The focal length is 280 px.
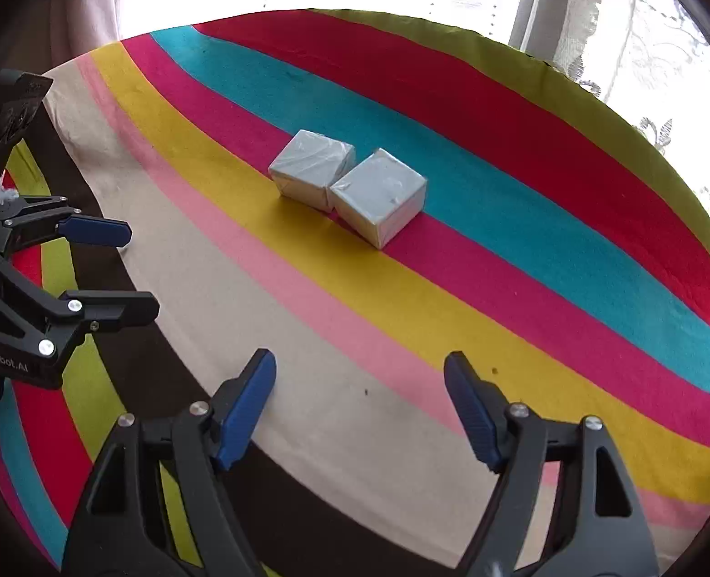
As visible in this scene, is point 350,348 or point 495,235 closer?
point 350,348

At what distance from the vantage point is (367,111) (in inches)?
7.49

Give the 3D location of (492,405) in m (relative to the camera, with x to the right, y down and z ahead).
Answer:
(0.043, 0.038, 0.076)

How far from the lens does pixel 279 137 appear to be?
20.4 centimetres

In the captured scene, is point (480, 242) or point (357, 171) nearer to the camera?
point (357, 171)

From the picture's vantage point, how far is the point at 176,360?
0.382ft

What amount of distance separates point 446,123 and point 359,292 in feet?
0.47

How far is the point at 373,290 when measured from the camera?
0.15 m

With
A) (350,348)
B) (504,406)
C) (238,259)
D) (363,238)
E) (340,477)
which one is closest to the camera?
(504,406)

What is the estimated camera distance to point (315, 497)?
91 mm

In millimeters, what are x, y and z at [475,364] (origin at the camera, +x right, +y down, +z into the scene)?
(63, 40, 133)

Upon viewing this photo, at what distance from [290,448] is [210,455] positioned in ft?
0.16

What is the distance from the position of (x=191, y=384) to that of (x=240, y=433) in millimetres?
54

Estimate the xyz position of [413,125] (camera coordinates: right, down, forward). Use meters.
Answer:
(0.044, -0.123, 0.182)

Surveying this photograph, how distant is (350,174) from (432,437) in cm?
14.1

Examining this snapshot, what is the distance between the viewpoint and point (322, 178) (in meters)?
0.15

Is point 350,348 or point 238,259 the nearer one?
point 350,348

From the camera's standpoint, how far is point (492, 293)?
0.16m

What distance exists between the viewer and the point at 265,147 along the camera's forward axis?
20.4cm

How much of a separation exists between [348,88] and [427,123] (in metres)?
0.08

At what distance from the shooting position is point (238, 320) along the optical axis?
0.442ft

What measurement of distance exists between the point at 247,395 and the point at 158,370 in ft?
0.22

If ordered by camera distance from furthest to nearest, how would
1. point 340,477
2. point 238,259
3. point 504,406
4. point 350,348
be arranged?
point 238,259 → point 350,348 → point 340,477 → point 504,406
